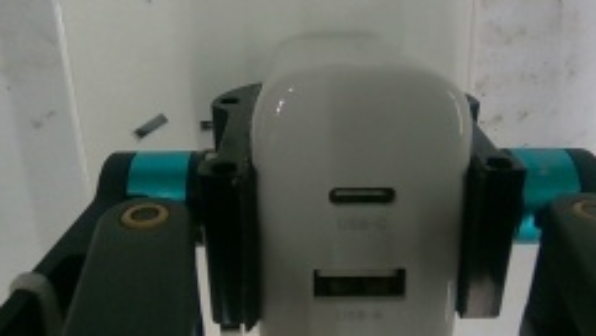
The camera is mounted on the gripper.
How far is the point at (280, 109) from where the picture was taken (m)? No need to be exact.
Estimated at 0.08 metres.
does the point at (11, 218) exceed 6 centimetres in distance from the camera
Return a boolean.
true
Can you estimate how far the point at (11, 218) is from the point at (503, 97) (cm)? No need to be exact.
That's roughly 14 centimetres.
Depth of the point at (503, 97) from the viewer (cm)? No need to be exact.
It's 15 centimetres away.
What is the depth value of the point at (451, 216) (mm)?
Around 88 millimetres.
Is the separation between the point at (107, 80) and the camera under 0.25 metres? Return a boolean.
true
